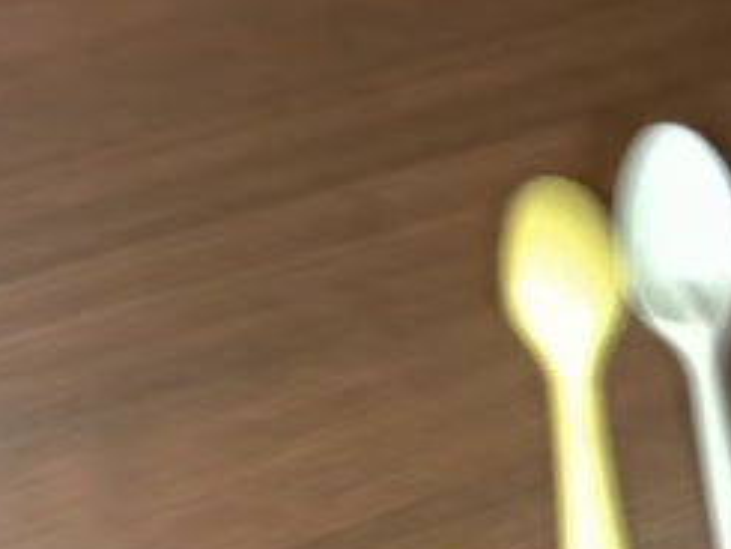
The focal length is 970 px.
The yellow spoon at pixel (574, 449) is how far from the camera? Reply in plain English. Close to 271 mm.
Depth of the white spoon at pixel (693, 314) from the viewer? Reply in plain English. Approximately 271 mm.
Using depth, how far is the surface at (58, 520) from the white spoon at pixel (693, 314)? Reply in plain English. The distance is about 185 mm.
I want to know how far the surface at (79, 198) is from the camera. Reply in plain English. Its depth is about 272 mm.
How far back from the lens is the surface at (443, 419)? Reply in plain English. The surface at (443, 419) sits about 272 mm away.
